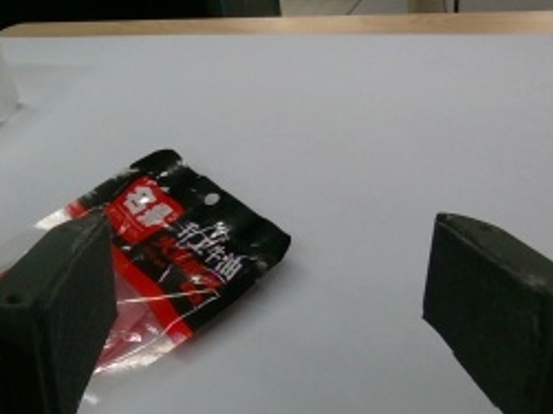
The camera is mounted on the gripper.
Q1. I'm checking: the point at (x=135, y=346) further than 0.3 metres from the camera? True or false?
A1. False

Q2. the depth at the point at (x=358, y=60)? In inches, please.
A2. It's roughly 14 inches from the lens.

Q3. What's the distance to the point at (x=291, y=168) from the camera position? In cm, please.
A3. I'd estimate 27 centimetres.

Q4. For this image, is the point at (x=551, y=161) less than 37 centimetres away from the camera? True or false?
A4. True

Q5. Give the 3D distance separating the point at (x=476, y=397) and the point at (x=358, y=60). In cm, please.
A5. Looks like 27 centimetres.

